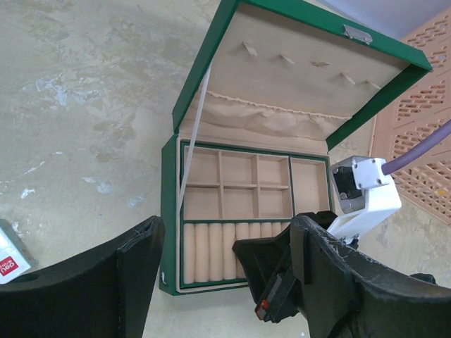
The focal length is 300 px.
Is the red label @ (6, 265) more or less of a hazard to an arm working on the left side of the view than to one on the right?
more
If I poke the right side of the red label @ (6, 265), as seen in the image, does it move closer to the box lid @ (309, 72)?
no
